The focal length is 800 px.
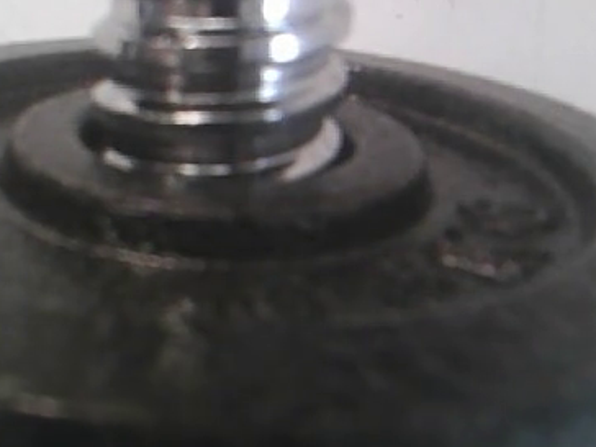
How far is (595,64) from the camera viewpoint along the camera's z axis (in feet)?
0.636

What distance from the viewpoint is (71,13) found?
0.160 metres

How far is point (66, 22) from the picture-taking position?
6.30 inches

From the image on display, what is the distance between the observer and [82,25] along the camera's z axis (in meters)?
0.161

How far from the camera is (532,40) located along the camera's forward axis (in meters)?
0.189

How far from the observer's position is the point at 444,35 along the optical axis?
7.26 inches
